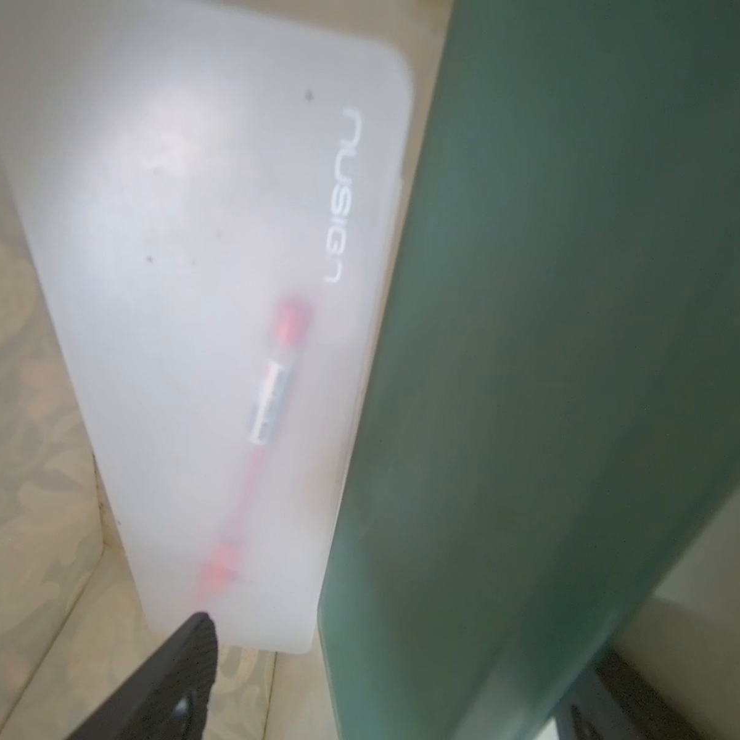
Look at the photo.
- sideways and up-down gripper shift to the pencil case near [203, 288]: 4.5 centimeters left, 6.3 centimeters up
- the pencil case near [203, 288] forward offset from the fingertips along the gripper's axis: 3.7 centimeters
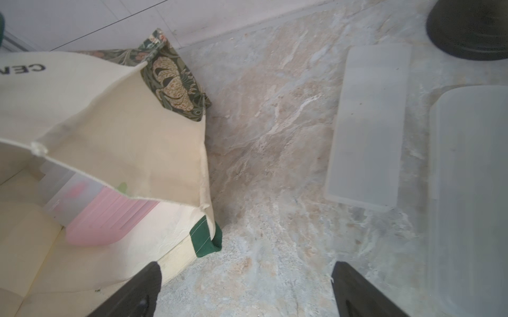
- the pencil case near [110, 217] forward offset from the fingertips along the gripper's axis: 15.0 centimeters
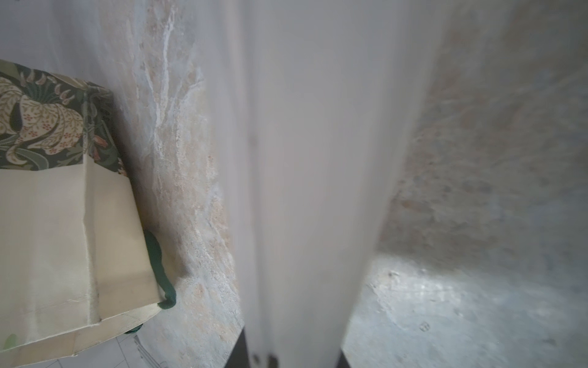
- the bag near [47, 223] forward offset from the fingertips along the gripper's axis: 9.2 centimeters
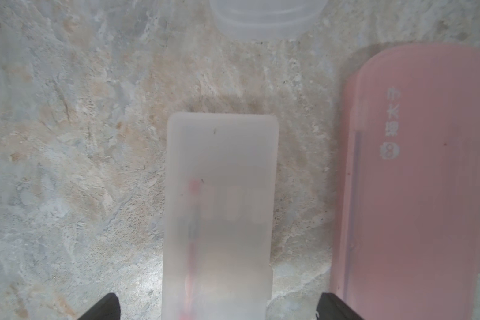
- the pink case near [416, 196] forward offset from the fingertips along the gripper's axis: 4.9 centimeters
